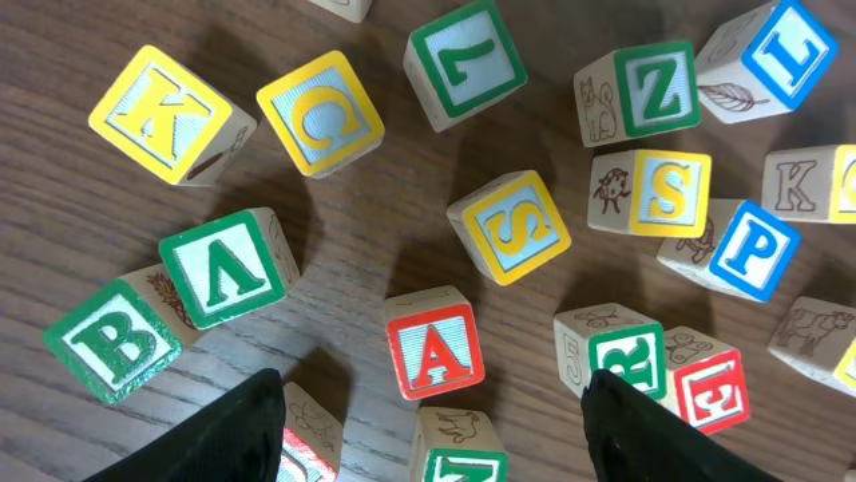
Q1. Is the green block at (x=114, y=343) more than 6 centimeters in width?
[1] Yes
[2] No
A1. 2

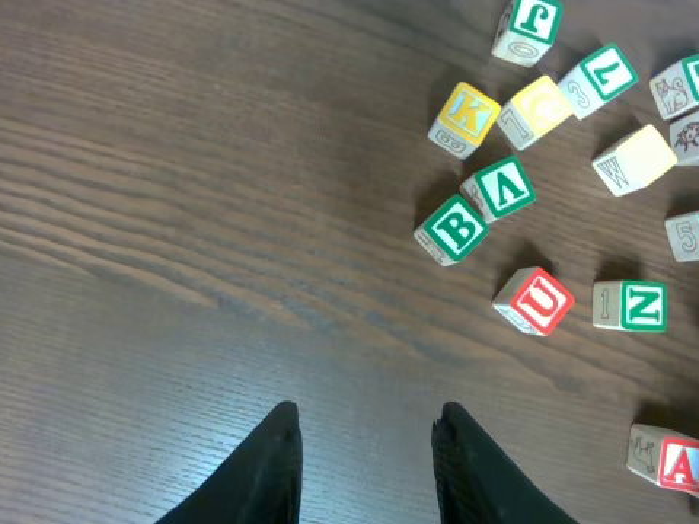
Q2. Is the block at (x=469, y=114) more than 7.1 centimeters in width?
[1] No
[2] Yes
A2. 1

